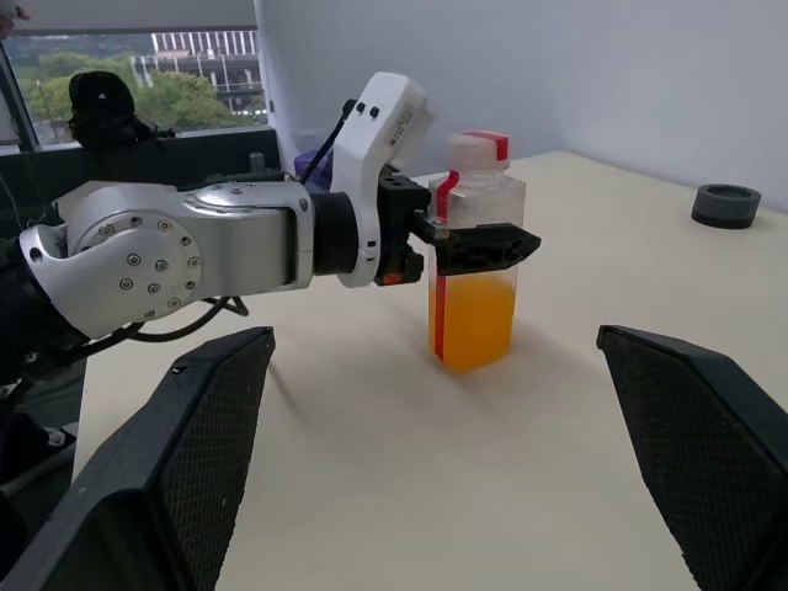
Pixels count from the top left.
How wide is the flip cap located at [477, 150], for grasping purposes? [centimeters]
2.2 centimeters
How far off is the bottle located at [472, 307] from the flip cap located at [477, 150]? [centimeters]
10.2 centimeters
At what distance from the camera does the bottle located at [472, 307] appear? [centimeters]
32.3 centimeters
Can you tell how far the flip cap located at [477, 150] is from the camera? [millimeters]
276 millimeters
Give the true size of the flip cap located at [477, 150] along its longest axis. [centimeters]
3.4 centimeters
